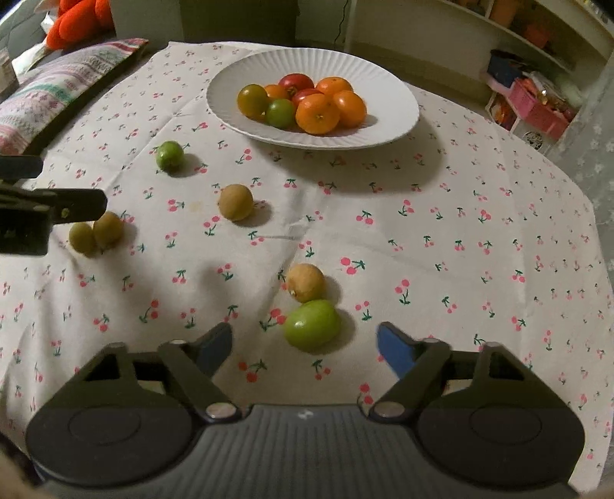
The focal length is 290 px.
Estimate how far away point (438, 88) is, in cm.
102.4
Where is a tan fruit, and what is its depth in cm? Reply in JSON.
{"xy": [305, 282], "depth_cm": 17.5}
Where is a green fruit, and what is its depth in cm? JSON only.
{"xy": [311, 324], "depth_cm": 16.0}
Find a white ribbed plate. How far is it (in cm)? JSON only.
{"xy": [387, 114], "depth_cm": 24.8}
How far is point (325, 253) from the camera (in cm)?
20.4
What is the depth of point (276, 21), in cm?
69.6
